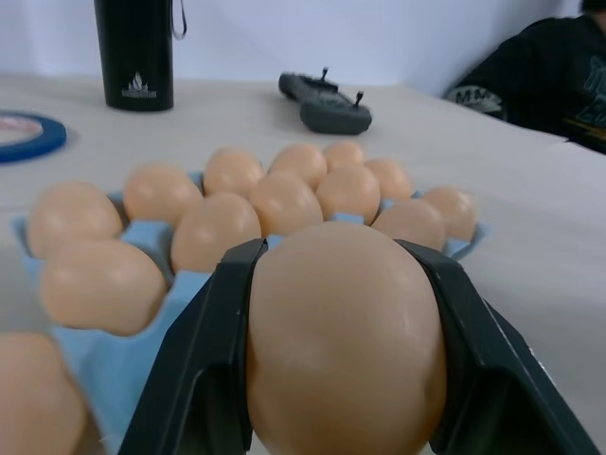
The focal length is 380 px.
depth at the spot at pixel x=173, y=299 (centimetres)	14.9
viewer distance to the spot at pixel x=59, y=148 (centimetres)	33.2
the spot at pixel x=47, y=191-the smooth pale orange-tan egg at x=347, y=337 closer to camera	smooth pale orange-tan egg at x=347, y=337
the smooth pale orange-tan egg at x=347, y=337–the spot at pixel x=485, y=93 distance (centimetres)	103.5
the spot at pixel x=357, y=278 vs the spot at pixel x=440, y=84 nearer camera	spot at pixel x=357, y=278
